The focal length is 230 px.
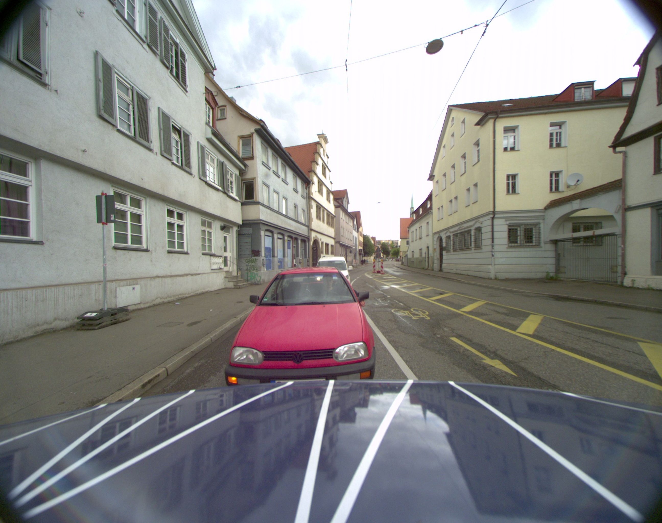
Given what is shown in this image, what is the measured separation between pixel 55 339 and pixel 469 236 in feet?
74.0

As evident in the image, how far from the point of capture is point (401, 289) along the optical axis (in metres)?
12.6

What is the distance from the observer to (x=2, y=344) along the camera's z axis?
13.0 ft

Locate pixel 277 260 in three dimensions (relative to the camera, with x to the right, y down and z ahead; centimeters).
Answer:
(-388, -24, 1639)

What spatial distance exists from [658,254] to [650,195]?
8.06 feet

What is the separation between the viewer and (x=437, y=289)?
12.3m

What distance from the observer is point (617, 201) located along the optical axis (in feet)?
36.0

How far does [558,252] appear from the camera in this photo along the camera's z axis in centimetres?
1483

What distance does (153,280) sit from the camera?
7480mm

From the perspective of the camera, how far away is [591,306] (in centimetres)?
803

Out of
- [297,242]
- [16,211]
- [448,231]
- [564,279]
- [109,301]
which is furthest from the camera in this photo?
[448,231]

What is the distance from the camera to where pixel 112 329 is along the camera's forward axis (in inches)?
206

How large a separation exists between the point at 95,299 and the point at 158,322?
1422 millimetres

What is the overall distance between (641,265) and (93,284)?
768 inches

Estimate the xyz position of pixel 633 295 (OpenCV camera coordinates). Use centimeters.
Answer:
(1173, 124, 905)

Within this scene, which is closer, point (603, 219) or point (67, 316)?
point (67, 316)

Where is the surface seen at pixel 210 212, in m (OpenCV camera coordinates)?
(-5.43, -2.32, 10.35)

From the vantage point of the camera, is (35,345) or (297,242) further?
(297,242)

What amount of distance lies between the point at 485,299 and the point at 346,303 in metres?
8.13

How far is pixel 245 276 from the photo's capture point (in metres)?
14.4

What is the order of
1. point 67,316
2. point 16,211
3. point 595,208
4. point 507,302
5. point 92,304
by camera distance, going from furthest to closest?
1. point 595,208
2. point 507,302
3. point 92,304
4. point 67,316
5. point 16,211

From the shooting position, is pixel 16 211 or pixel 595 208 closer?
pixel 16 211

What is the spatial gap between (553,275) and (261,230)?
18662 mm
